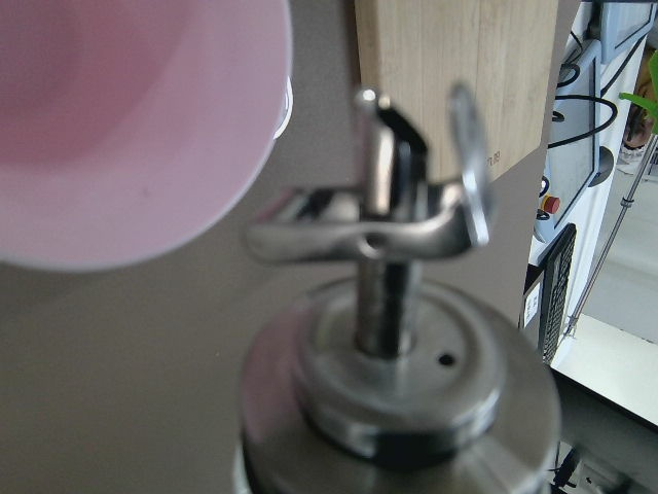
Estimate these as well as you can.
Camera-to-point at [473, 334] range (cm)? Just the number.
14.7
depth of the point at [467, 461]
[cm] Just the number.
12.4
I'm trying to tell which is farther from the camera, the point at [504, 122] or the point at [126, 22].
point at [504, 122]
In this picture, how far from the camera is the point at [444, 188] (cm)? Just the number.
11.6
What is the depth value of the point at [110, 124] (cm)? Just the number.
13.3
